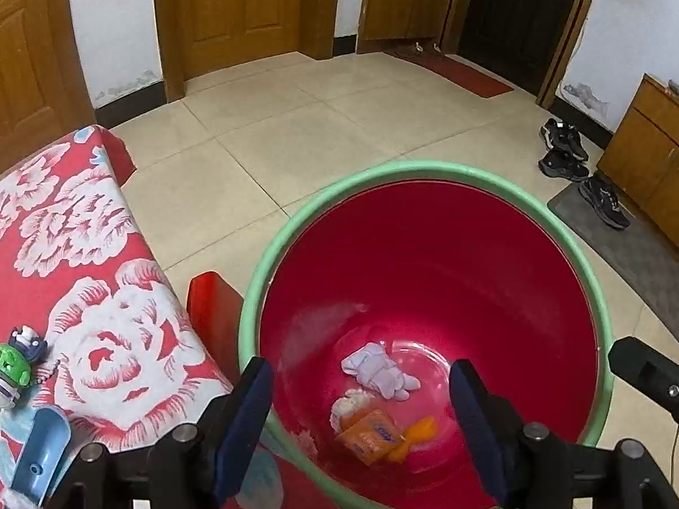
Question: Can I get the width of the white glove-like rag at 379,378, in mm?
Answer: ~47 millimeters.

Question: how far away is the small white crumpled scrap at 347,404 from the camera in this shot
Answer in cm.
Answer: ~35.4 centimeters.

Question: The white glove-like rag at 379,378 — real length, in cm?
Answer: ~8.1 centimeters.

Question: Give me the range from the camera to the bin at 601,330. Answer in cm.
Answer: ~19.5 centimeters.

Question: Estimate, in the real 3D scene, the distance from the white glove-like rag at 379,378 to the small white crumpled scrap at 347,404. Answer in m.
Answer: ~0.050 meters.

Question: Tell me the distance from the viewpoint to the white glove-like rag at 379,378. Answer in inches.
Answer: ~15.1 inches.

